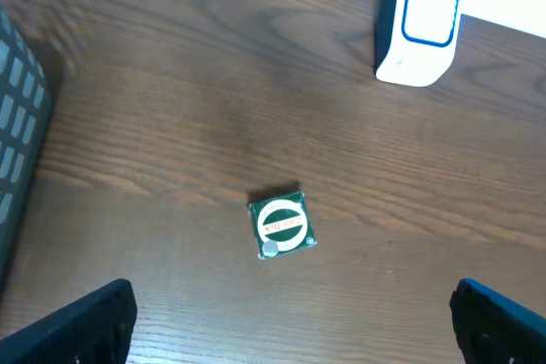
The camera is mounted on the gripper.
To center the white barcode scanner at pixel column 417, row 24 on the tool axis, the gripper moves 15.4 cm to the right and 7.0 cm up.
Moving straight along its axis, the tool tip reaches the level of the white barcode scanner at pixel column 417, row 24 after 37.4 cm.
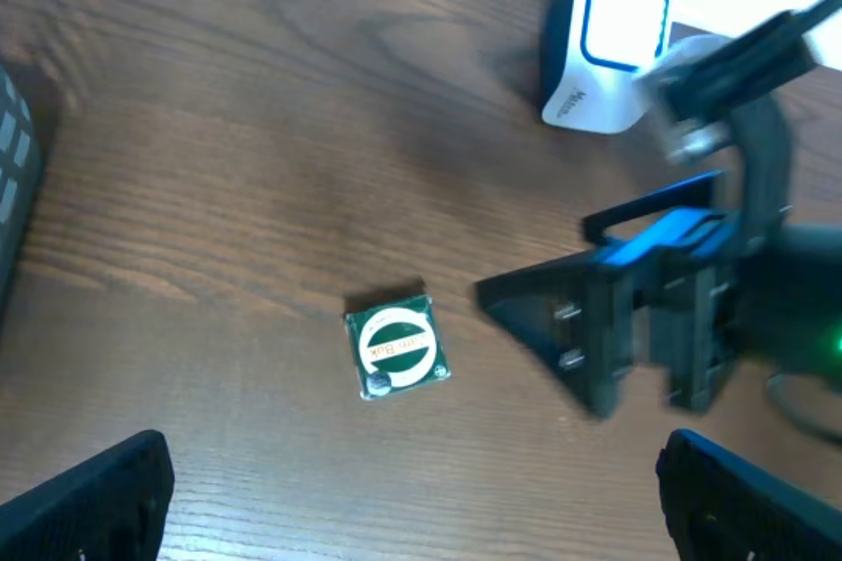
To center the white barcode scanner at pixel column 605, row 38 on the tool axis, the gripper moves 15.4 cm to the right and 7.0 cm up.
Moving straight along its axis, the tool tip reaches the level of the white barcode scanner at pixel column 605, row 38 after 37.4 cm.
